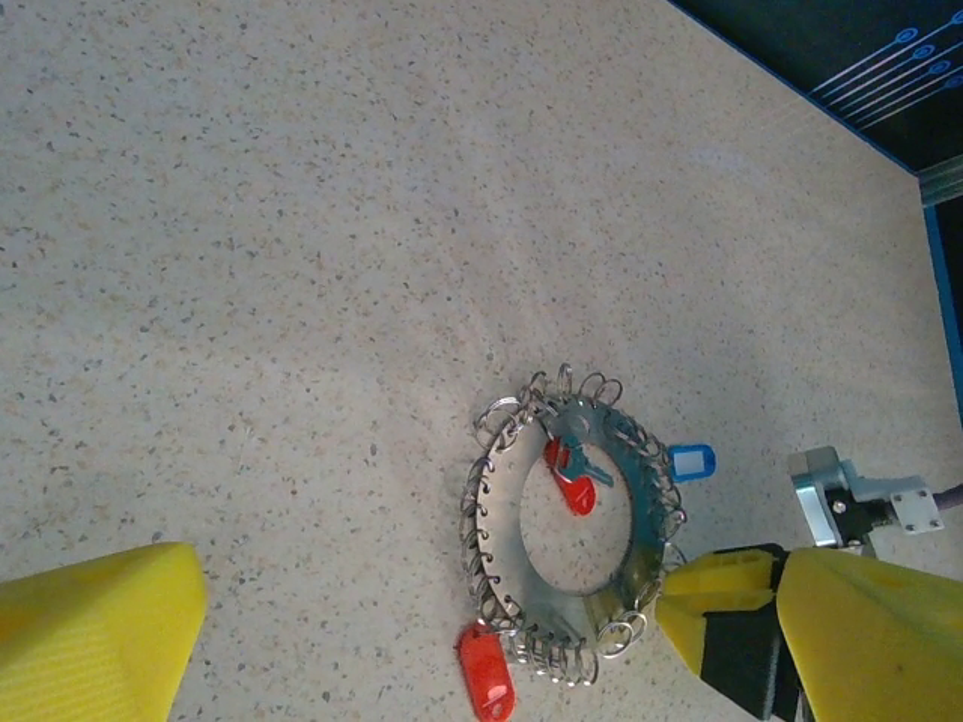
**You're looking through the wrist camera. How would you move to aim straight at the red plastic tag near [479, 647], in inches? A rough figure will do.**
left: 0 / down: 7

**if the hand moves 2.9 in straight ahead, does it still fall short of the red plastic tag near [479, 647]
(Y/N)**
Y.

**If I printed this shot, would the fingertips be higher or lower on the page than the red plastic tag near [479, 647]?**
Higher.

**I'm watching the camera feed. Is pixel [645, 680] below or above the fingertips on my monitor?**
Below.

